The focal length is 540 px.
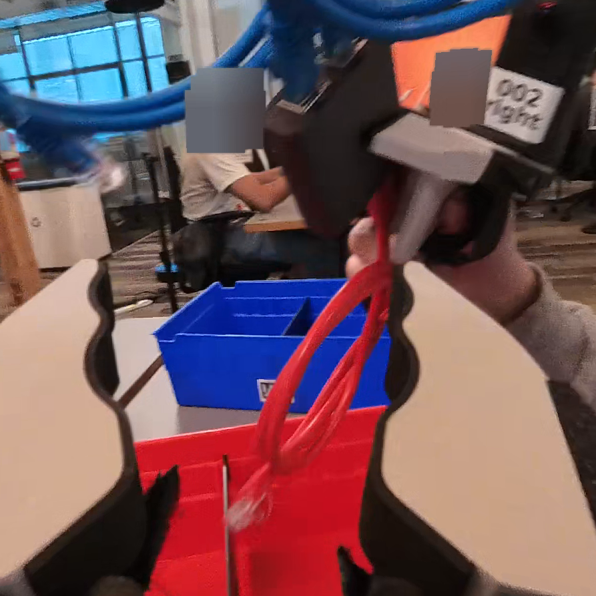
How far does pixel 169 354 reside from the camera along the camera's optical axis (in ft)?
2.078

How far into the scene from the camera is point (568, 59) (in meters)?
0.277

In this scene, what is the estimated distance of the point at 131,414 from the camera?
648mm

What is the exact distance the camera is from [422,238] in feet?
0.781

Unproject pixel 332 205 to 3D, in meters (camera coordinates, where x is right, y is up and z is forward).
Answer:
(0.011, 0.034, 0.200)

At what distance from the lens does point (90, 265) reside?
116mm

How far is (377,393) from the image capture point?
59.4 centimetres

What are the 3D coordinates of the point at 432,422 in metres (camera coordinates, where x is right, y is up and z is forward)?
(0.020, -0.019, 0.084)

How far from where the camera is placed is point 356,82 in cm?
17.5

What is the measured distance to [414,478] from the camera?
0.075 metres

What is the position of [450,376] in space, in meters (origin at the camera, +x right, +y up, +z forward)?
(0.025, -0.013, 0.093)

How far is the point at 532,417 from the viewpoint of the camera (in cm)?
8.6
